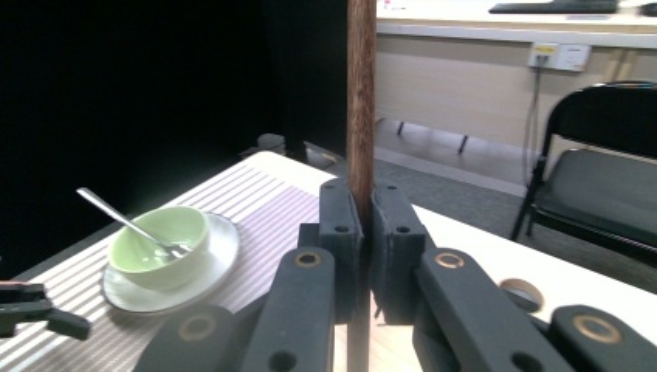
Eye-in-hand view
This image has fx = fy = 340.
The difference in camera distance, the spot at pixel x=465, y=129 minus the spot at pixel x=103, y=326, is 1.16 meters.
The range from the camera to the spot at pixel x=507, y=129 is 1.44 meters.
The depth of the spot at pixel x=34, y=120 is 1.08 meters.
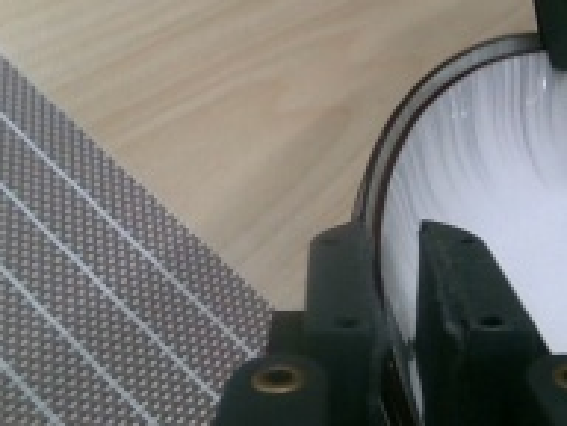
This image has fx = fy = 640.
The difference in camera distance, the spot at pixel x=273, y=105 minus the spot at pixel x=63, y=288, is 0.05 meters.
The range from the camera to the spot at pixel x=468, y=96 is 0.17 meters.
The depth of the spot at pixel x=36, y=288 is 0.14 meters.
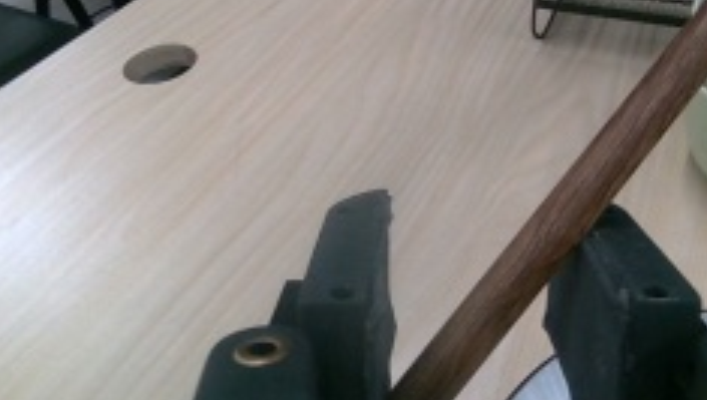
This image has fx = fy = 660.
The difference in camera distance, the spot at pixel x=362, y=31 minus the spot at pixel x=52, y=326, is 0.16 meters.
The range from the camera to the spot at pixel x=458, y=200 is 0.33 meters.
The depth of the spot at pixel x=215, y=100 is 0.42 meters.
